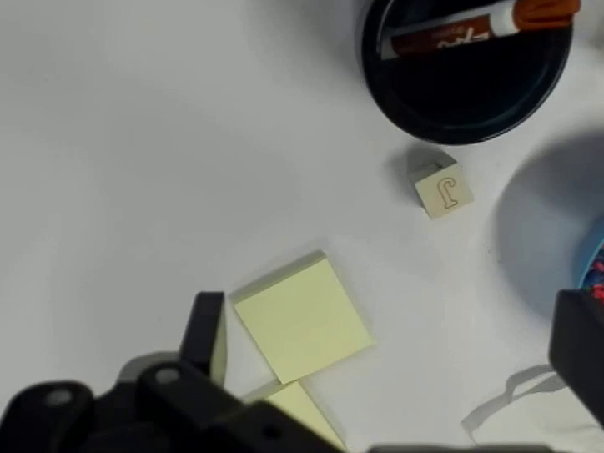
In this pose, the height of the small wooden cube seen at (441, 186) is 3.2 cm.
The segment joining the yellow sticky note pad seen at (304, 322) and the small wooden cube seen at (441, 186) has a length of 13.9 cm.
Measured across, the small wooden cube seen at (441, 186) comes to 3.1 cm.
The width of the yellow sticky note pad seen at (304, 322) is 7.6 cm.
